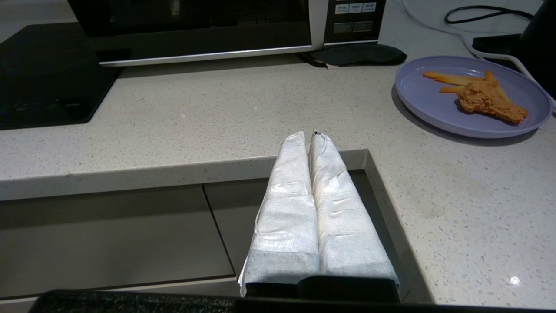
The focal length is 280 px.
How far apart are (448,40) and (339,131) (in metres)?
0.388

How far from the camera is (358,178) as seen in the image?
1.244ft

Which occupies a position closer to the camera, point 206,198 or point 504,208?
point 504,208

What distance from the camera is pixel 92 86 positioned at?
47.8 cm

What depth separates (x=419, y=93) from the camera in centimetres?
43.0

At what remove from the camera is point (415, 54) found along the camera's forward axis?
52.6 centimetres

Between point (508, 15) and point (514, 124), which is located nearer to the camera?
point (514, 124)

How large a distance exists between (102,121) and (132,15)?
0.167 meters

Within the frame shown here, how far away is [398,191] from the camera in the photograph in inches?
12.02

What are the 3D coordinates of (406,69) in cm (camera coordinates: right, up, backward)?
(20.8, 14.2, -45.3)

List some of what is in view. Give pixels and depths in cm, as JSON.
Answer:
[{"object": "plate", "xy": [471, 98], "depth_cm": 38.6}]

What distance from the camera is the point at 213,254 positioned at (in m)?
0.497

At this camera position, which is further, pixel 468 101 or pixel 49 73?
pixel 49 73

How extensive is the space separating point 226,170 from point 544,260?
0.330 metres

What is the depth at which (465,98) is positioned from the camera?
390mm

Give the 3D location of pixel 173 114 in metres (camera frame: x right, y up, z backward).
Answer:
(-0.158, 0.064, -0.420)

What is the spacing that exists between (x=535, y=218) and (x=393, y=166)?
143 mm

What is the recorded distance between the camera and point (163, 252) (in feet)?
1.571
